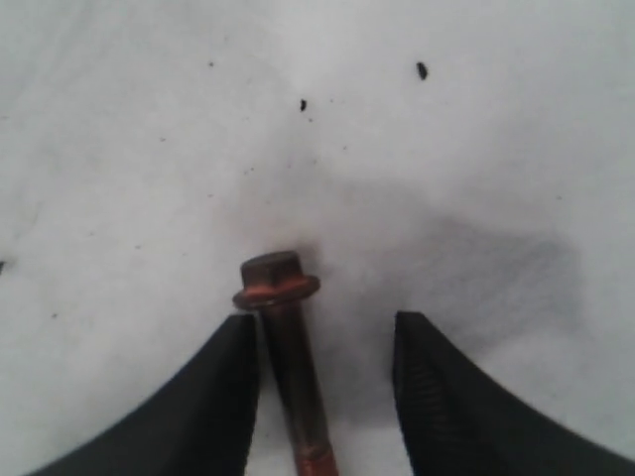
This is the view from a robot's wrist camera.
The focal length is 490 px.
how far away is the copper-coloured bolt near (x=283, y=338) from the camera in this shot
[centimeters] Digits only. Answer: 11.0
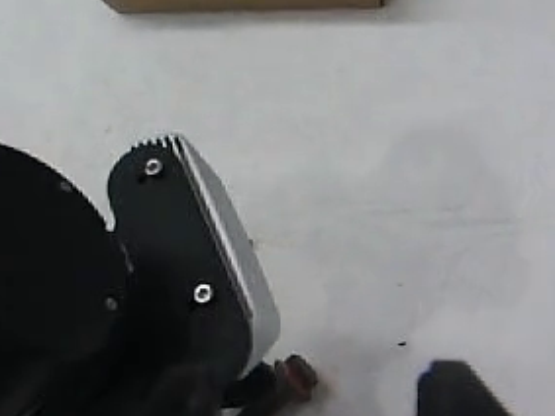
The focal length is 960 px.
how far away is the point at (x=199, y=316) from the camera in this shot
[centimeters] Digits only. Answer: 24.7
